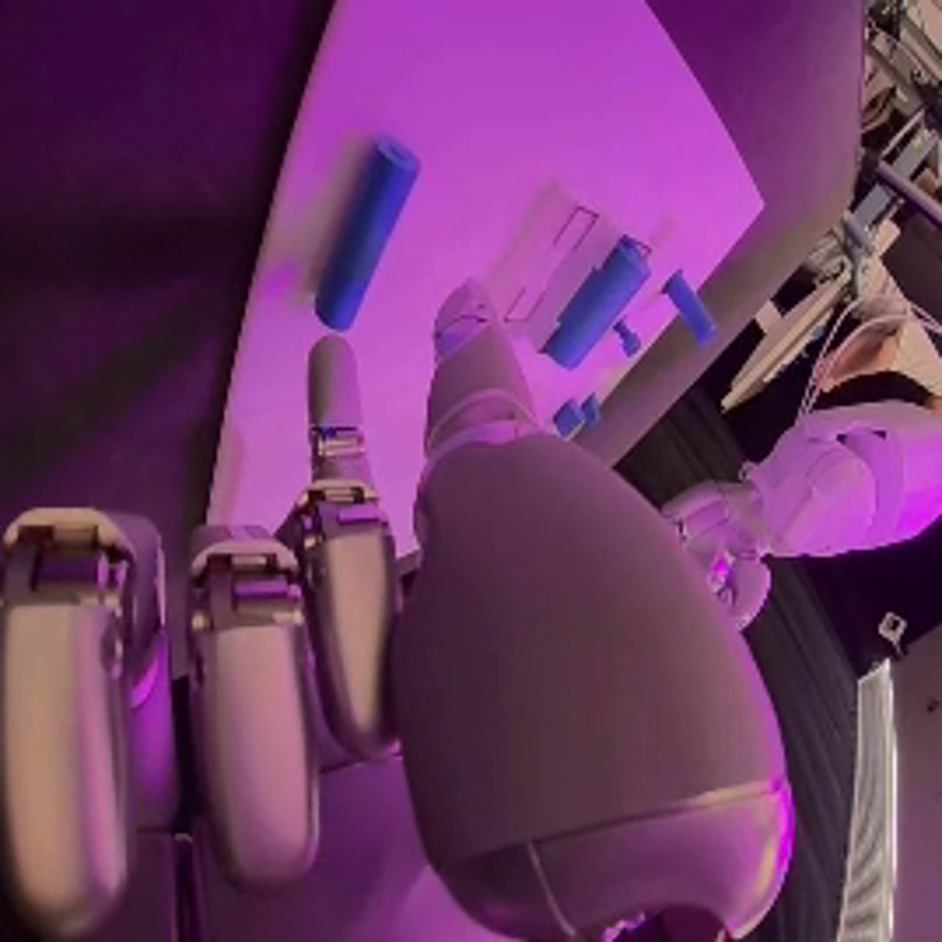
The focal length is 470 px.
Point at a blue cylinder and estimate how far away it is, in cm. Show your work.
Pixel: (369, 229)
Opposite edges: (326, 323), (399, 145)
Size in pixels = √((399 - 326)² + (323 - 145)²) = 192 px
True size ≈ 4.8 cm
Depth = focal length × true size / size in pixels = 470 × 4.8 / 192 = 11.8 cm
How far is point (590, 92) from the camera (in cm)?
14.2
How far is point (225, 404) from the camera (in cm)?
16.4
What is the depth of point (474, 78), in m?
0.118
